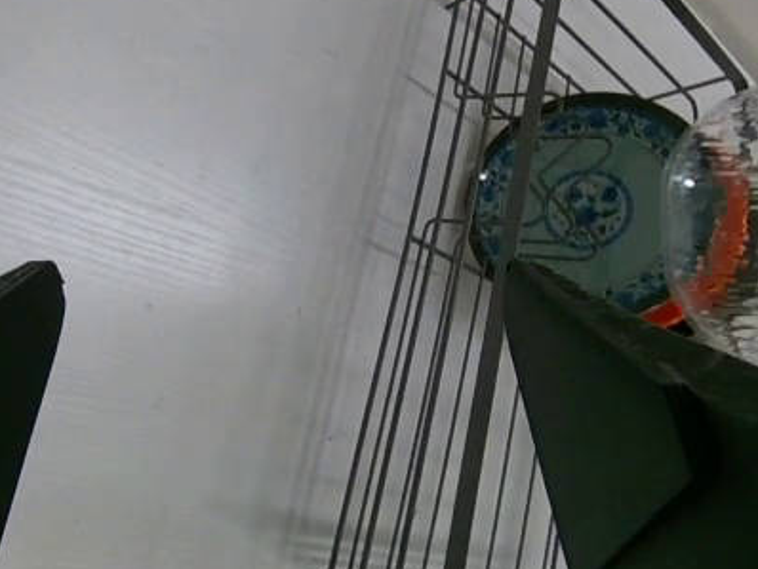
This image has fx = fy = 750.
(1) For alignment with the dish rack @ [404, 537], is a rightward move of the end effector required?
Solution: yes
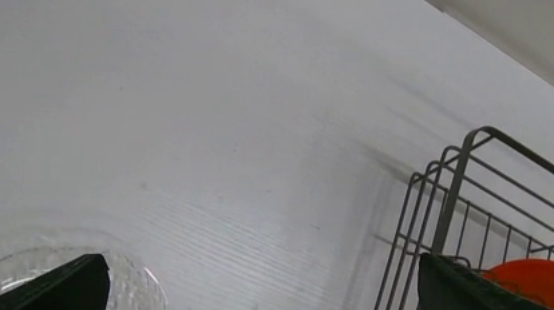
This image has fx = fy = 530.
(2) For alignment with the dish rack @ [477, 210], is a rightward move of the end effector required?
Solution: yes
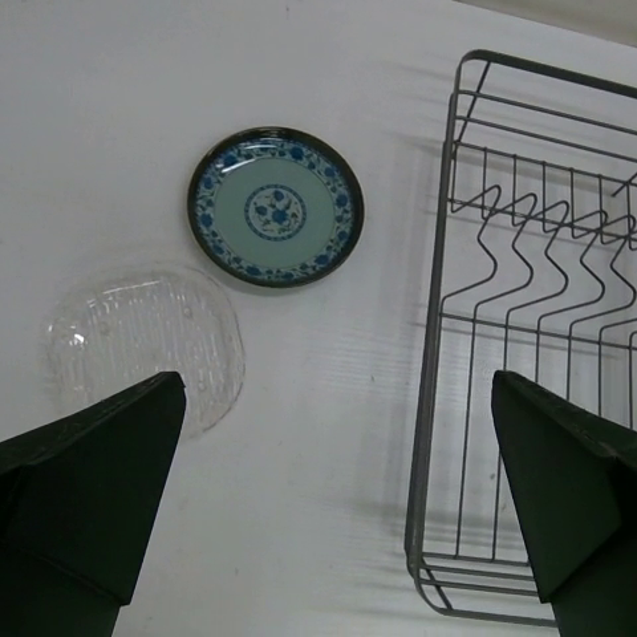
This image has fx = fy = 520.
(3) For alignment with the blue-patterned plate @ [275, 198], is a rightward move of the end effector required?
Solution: no
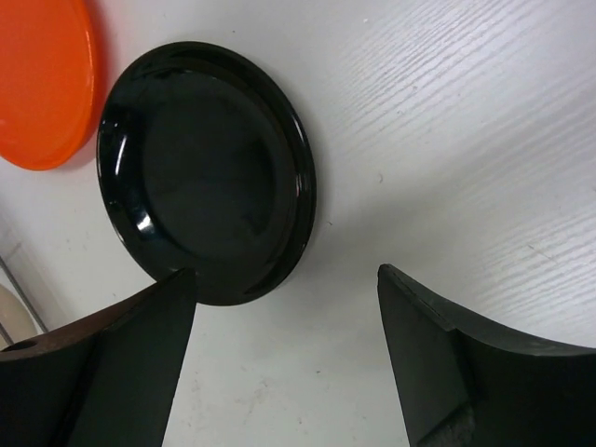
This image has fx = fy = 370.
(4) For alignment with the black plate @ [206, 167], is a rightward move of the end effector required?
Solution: no
